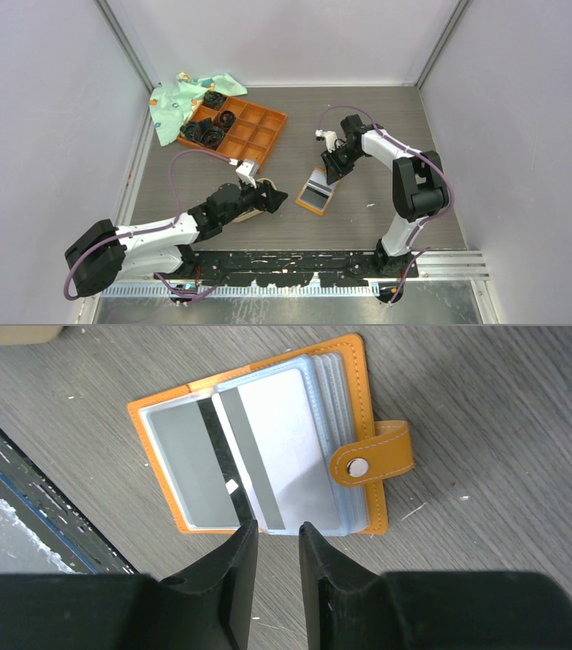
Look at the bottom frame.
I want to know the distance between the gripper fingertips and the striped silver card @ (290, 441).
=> About 4.4 cm.
